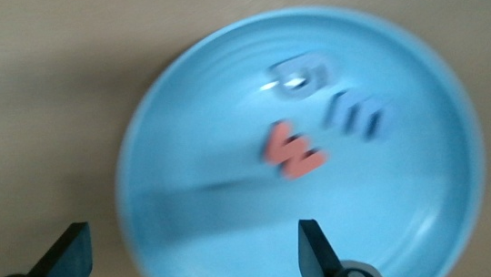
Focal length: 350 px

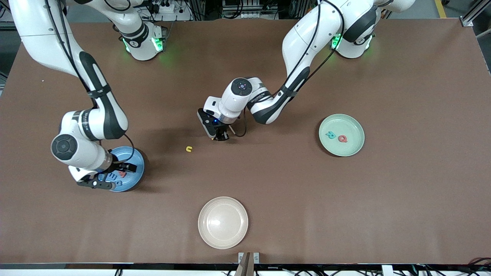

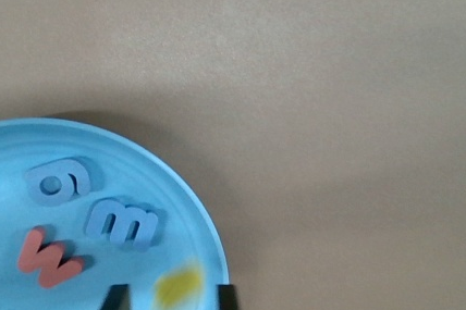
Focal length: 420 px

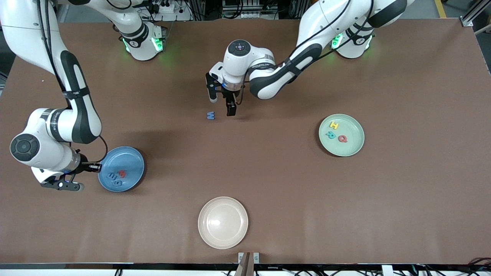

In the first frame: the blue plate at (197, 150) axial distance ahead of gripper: 4.6 centimeters.
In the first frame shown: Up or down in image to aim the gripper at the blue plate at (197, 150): Up.
